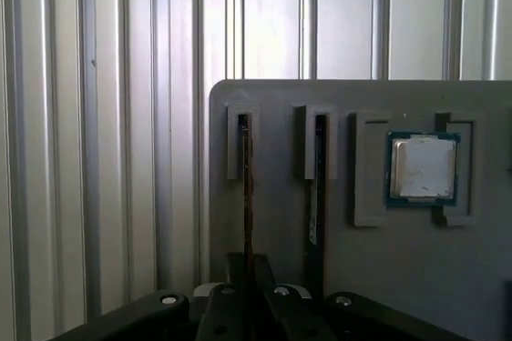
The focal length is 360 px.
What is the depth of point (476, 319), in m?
0.19
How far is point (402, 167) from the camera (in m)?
0.18
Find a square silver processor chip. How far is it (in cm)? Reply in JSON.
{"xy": [424, 159], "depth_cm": 17.7}
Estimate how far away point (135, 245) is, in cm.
19.8
